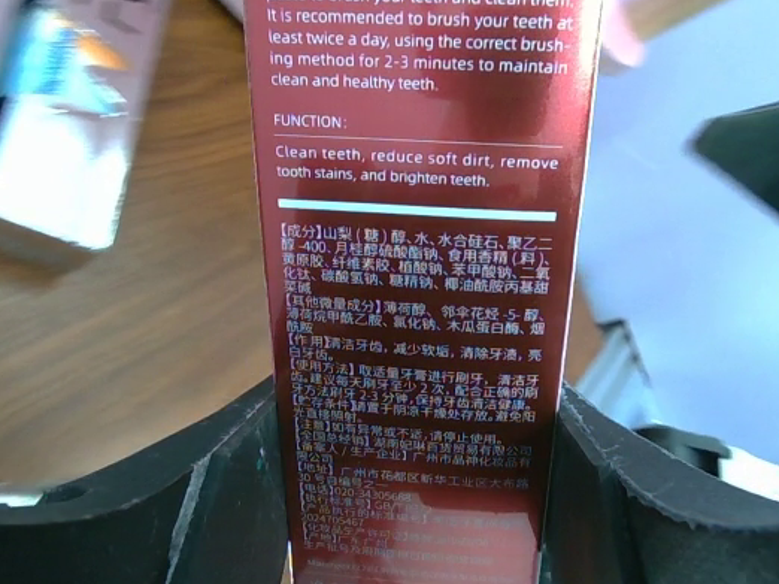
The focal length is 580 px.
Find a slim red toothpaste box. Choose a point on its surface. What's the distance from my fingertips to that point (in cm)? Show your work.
Where the fingertips would meet: pixel (419, 380), depth ≈ 14.8 cm
Slim red toothpaste box: pixel (423, 54), depth ≈ 9.3 cm
Forward = object depth - fingertip depth = 9.3 - 14.8 = -5.5 cm
Right of the fingertips ≈ 0.4 cm
Down from the fingertips ≈ -6.1 cm
Straight-line distance = sqrt(forward^2 + right^2 + down^2) = sqrt((-5.5)^2 + 0.4^2 + (-6.1)^2) = 8.2 cm
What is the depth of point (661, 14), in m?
0.386
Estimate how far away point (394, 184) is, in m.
0.099
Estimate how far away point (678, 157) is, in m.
0.655
